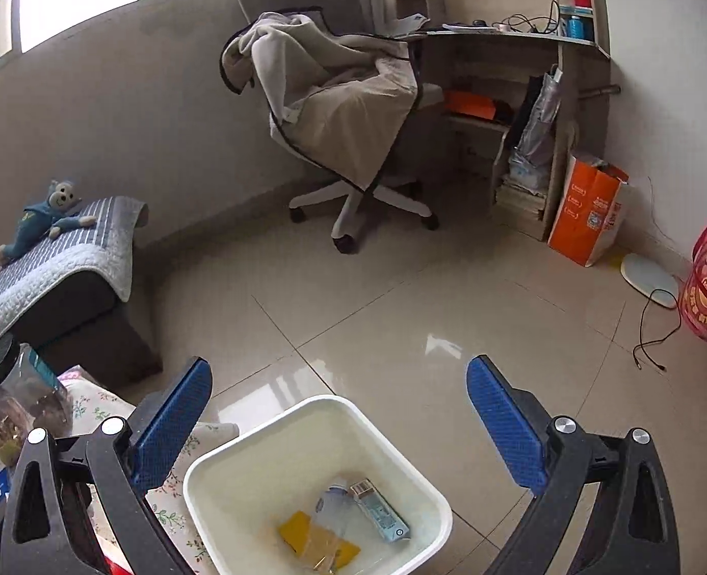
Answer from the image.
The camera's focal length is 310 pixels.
[INFO] distance from camera to the spot at <321, 486> (centimeters): 43.4
[INFO] closer to camera (the spot at <175, 174> vs the spot at <407, 443>): spot at <407, 443>
[INFO] the spot at <321, 486>–the spot at <472, 412> distance (centimeters): 32.7
[INFO] the spot at <197, 319> depth from viewpoint (centimeters): 84.3
[INFO] measured depth of the spot at <472, 412> (centimeters): 57.0
[INFO] the spot at <479, 213> distance from lens (centimeters): 114.5
[INFO] distance the spot at <175, 174> to the spot at <479, 213> (centimeters): 119.5
